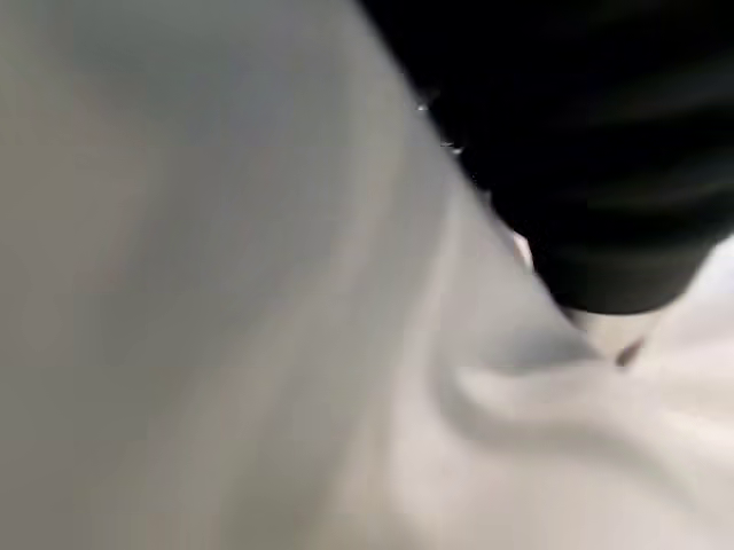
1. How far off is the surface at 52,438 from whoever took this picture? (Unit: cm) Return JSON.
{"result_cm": 13.1}
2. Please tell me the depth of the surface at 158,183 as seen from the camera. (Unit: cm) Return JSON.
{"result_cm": 15.2}
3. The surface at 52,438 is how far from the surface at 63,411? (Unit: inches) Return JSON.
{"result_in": 0.4}
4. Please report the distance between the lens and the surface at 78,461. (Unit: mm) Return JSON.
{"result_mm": 133}
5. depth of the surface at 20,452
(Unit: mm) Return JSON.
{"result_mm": 128}
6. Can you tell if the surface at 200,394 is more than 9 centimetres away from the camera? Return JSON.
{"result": true}
